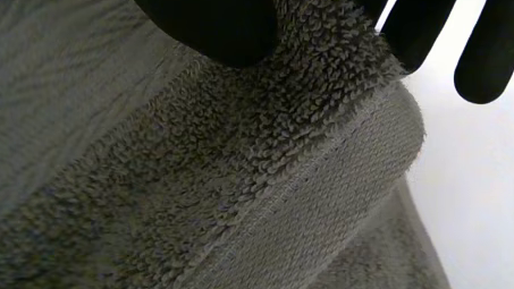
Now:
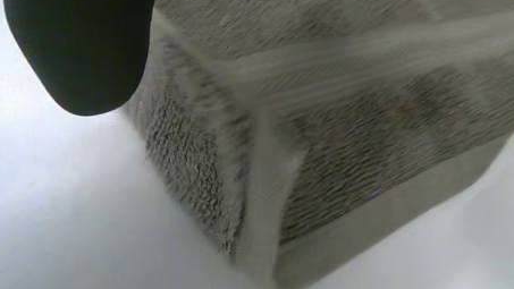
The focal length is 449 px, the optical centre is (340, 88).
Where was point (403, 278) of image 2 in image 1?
out of view
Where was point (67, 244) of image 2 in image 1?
out of view
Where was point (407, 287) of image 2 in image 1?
out of view
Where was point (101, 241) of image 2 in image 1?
out of view
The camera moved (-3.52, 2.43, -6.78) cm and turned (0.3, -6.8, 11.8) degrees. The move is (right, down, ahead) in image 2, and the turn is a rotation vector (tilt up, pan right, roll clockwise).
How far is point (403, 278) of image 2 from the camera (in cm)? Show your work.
Same point in image 1: out of view, so can't triangulate
Estimated depth ≈ 19.6 cm
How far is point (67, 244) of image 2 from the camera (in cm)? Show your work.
Same point in image 1: out of view, so can't triangulate
Estimated depth ≈ 14.8 cm
